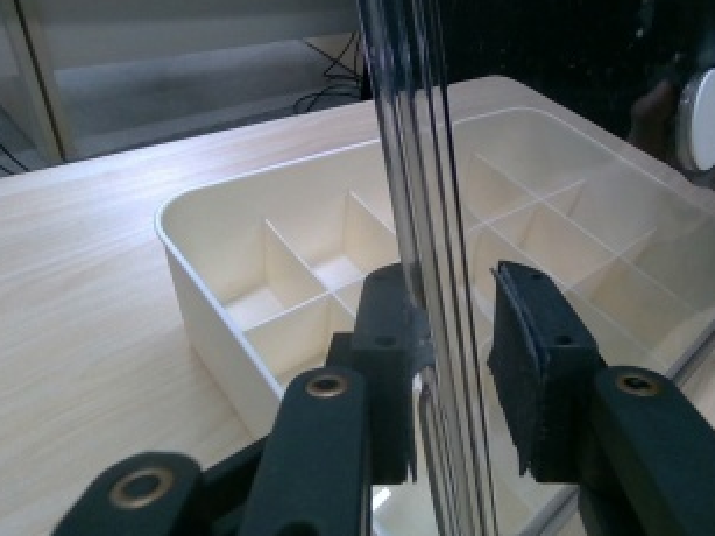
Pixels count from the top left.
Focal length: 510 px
- range to the surface at column 373, row 383 (cm): 8
- less depth (the surface at column 343, row 73 vs the surface at column 12, row 462): surface at column 12, row 462
- the surface at column 550, row 210 or the surface at column 499, row 161 in front: surface at column 499, row 161
- greater camera distance (the surface at column 154, row 187, the surface at column 383, row 22): surface at column 154, row 187
- measured distance the surface at column 373, row 383 to the surface at column 343, row 73 (cm): 221
